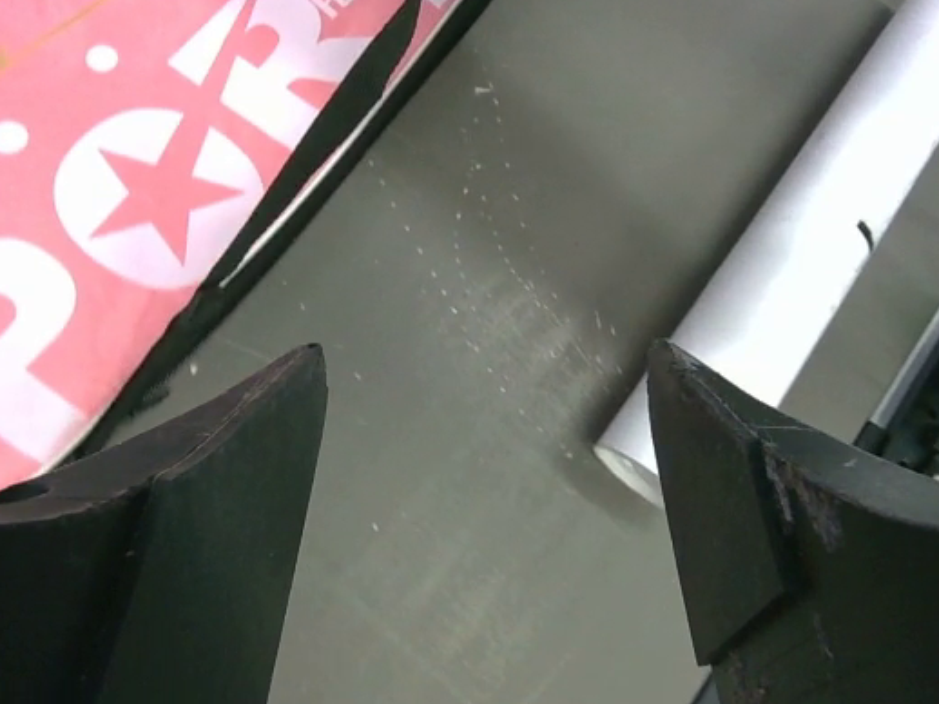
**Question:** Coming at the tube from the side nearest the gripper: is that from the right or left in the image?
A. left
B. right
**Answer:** A.

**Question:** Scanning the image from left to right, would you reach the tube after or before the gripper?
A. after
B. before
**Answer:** A.

